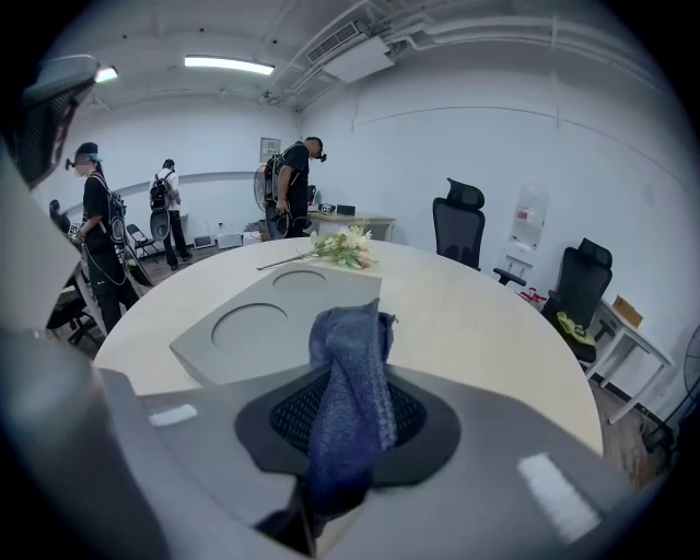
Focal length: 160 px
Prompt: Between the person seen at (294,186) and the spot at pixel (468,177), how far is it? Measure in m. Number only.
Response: 1.74

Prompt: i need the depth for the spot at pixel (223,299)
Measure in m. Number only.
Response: 0.26

